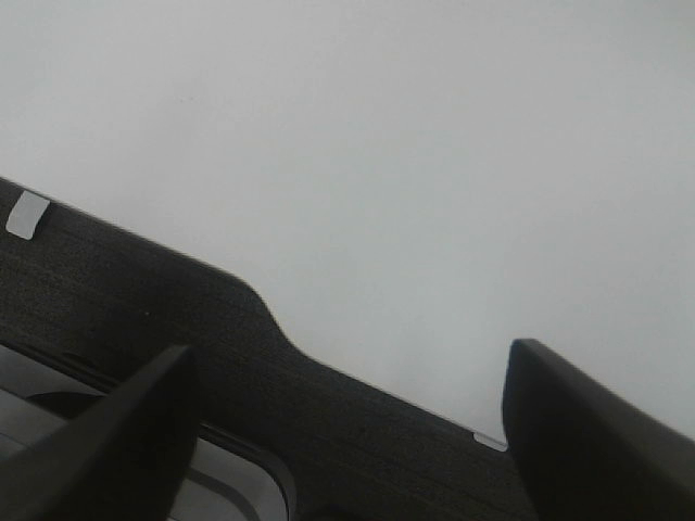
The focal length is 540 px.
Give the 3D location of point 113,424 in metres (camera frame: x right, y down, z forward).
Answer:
(-0.036, 0.028, 0.084)

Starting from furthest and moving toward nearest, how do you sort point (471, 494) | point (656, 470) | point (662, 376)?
1. point (471, 494)
2. point (662, 376)
3. point (656, 470)

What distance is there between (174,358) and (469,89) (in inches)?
10.64

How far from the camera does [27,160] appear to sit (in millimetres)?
318

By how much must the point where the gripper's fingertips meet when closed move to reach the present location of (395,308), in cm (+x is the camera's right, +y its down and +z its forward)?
(2.6, 0.5, 17.7)

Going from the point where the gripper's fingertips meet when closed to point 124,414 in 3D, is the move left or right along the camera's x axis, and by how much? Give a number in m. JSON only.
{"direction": "left", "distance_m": 0.036}

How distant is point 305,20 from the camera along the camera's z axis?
33.9 centimetres

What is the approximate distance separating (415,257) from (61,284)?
1.013 m

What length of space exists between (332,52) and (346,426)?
2.819 ft

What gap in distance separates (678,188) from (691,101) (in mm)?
54

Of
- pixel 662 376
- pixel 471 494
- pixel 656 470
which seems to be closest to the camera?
pixel 656 470

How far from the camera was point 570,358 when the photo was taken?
0.949 feet

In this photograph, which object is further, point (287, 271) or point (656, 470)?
point (287, 271)

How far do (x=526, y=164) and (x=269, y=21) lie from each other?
17.9 centimetres

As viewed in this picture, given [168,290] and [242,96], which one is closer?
[242,96]

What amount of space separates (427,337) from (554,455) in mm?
197

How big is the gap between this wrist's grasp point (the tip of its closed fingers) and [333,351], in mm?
174

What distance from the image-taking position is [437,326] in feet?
0.969

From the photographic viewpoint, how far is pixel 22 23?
13.34 inches

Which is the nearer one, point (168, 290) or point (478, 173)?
point (478, 173)

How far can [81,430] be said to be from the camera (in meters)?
0.083

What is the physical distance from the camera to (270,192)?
0.313 metres

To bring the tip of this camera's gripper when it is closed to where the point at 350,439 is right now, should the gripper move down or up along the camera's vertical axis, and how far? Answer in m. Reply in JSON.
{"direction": "down", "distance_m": 0.348}

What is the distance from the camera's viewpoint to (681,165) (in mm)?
308

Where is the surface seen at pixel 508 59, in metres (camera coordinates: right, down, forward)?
(0.098, -0.111, 0.332)

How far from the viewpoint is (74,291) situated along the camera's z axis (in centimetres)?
110.3

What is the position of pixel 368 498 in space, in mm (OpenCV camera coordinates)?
(39, 483, 1028)
